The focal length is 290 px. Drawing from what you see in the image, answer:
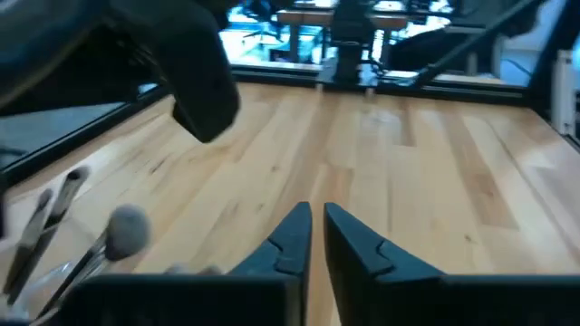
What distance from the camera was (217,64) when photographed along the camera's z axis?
114 mm

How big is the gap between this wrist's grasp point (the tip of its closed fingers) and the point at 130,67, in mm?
116

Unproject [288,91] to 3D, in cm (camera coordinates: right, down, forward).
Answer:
(-0.7, -16.3, 63.9)

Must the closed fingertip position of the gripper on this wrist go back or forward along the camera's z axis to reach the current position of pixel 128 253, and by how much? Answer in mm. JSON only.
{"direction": "forward", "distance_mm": 42}

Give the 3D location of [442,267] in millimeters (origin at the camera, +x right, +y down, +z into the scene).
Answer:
(135, 91, 262)

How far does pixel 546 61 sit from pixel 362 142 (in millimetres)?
386

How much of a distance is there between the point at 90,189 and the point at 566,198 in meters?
0.57

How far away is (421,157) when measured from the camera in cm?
41.7

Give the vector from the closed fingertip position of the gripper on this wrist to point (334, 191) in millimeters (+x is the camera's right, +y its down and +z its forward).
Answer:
(41, 12, 242)

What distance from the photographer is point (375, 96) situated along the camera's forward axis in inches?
24.14

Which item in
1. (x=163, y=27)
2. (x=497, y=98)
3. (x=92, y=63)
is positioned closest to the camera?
(x=163, y=27)

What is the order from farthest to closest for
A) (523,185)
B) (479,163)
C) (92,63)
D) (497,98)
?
(497,98), (479,163), (523,185), (92,63)

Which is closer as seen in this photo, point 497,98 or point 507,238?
point 507,238

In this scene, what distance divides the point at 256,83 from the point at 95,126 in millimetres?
336

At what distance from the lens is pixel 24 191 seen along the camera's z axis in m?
0.35

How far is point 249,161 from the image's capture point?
15.90 inches

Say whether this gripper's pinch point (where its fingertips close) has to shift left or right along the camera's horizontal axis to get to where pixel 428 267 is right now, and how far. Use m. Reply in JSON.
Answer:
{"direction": "right", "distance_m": 0.019}

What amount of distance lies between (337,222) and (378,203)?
0.861 ft

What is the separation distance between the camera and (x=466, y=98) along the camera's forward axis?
589mm

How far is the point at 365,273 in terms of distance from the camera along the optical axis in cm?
6.4

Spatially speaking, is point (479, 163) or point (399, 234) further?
point (479, 163)

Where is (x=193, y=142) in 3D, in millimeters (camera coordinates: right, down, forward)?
(-151, -36, 450)

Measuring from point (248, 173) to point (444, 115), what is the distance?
384 millimetres

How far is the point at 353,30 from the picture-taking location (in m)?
0.55

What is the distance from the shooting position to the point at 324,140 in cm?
45.3

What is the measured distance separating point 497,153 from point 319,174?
0.883 feet

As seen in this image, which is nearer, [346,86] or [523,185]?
[523,185]
